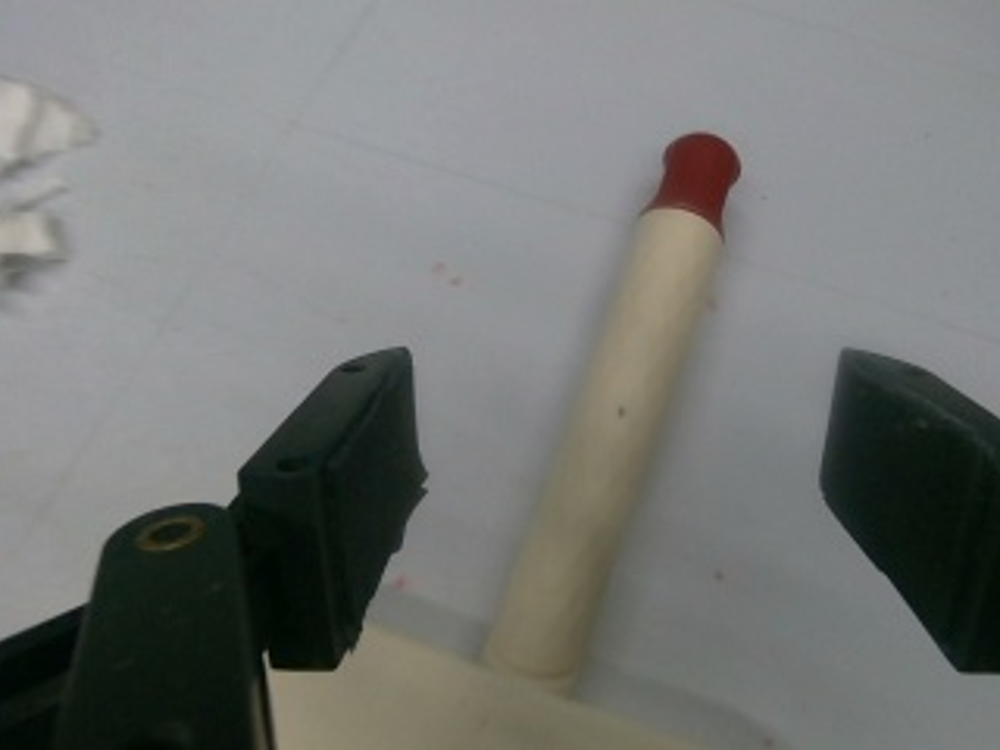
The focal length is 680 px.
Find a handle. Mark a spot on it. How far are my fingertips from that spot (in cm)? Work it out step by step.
Where the fingertips would meet: at (621, 414), depth ≈ 11.2 cm
Handle: at (595, 482), depth ≈ 15.6 cm
Ahead = object depth - fingertip depth = 15.6 - 11.2 = 4.4 cm
Right of the fingertips ≈ -0.2 cm
Down from the fingertips ≈ 1.8 cm
Straight-line distance = √(ahead² + right² + down²) = √(4.4² + (-0.2)² + 1.8²) = 4.8 cm
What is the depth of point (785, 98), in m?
0.22
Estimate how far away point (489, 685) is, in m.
0.13
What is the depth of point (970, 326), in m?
0.19
